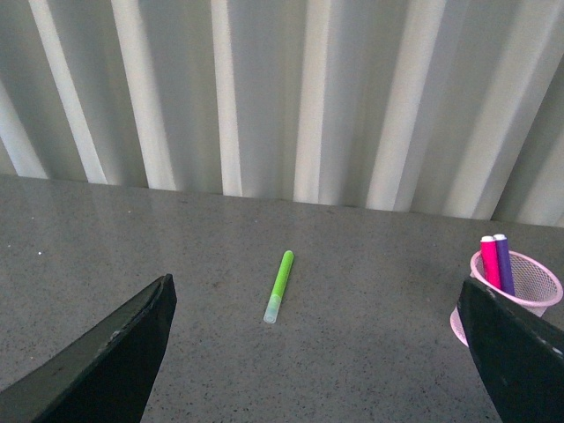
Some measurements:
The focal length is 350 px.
* **gap fingertips the purple pen (cm):** 38
